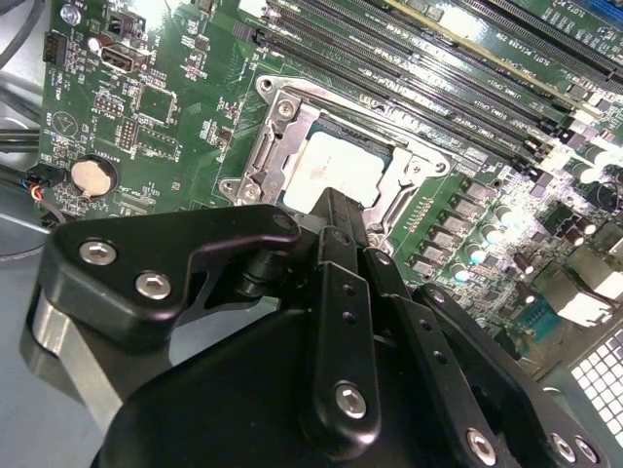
### Taking the surface at 126,351 as the closer one, how much farther is the surface at 153,192?
0.140 m, approximately.

### Taking the surface at 509,98 as the closer one, how much farther is the surface at 70,202?
0.036 m, approximately.

### From where this photo was taken, how far away is the surface at 211,144?
Somewhere near 0.194 m.

### Ranking the surface at 456,253 and the surface at 422,118 by distance from the camera, which comes out farther?
The surface at 456,253 lies farther out.

